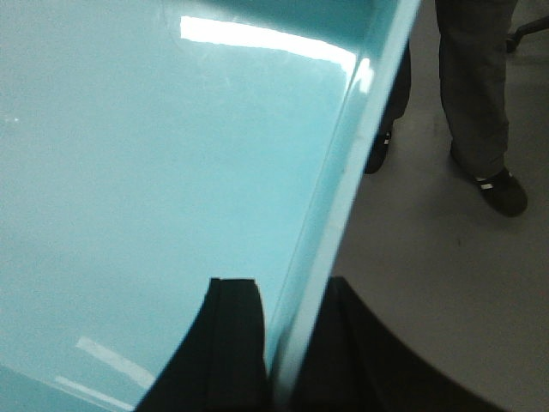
Compared with point [89, 95], point [435, 293] is farther from the lens by 998 millimeters.
Measured point to point, point [435, 293] and point [89, 95] are 1188 millimeters apart.
In terms of distance to the camera, between point [99, 189] and point [437, 261] the larger belongs to point [437, 261].
The distance between the camera and point [70, 49] comes out to 213 millimeters.
The distance between the lens and point [67, 209] is 212 millimeters.
The segment joining point [163, 59] and point [437, 261] has a length of 1196 millimeters.
Point [163, 59] has a depth from the camera of 213 millimeters.
